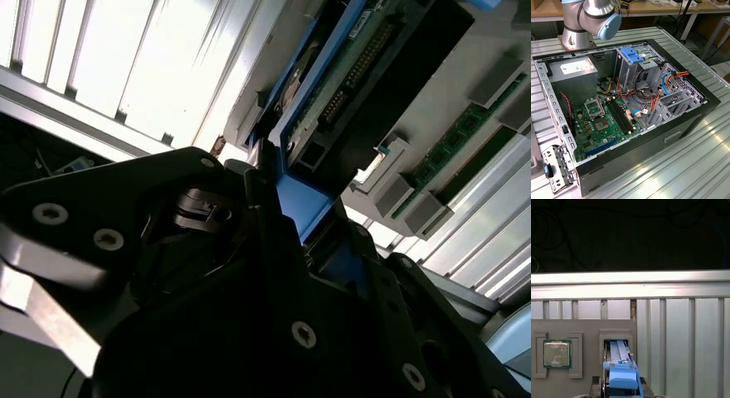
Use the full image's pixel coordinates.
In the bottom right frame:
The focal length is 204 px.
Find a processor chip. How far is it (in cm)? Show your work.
Position in the image: (556, 353)
Endpoints: (543, 353), (570, 354)
Span in the image = √((570 - 543)² + (354 - 353)²) = 27 px
Actual span ≈ 3.6 cm
Depth = focal length × actual span / span in the image = 204 × 3.6 / 27 = 27.2 cm
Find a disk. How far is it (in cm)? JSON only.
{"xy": [618, 350], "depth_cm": 19.5}
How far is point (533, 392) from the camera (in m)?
0.272
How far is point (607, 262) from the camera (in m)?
1.112
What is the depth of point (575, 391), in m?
0.271
